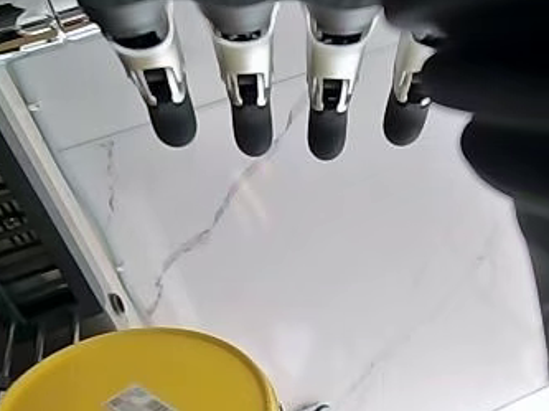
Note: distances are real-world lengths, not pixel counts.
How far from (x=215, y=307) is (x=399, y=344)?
0.369 meters

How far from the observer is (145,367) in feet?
1.262

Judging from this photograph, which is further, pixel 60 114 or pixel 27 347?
pixel 60 114

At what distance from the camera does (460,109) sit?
0.226 feet

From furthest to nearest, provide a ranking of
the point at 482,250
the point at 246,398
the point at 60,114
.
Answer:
1. the point at 482,250
2. the point at 60,114
3. the point at 246,398

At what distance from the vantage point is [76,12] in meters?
0.443

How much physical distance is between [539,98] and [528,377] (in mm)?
1230

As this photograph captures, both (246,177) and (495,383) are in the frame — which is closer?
(246,177)

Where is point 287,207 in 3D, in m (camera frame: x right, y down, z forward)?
(0.017, 0.003, 0.736)

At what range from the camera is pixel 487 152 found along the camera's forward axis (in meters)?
0.068

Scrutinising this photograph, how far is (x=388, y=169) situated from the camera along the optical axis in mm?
755

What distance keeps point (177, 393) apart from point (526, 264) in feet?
2.571

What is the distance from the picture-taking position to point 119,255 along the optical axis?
0.693 m

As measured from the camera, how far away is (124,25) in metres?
0.108

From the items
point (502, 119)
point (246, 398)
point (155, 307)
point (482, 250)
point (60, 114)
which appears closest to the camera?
point (502, 119)

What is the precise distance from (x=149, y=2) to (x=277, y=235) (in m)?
0.655

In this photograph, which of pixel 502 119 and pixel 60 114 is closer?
pixel 502 119

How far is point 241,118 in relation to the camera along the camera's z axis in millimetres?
167

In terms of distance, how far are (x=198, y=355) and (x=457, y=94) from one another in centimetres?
36.4

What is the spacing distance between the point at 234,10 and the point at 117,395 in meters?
0.321

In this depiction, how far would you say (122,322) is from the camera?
0.570 meters

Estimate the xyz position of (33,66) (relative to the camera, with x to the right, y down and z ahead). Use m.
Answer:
(-0.249, -0.140, 0.586)

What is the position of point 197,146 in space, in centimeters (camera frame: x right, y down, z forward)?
(-9.7, -7.2, 66.8)
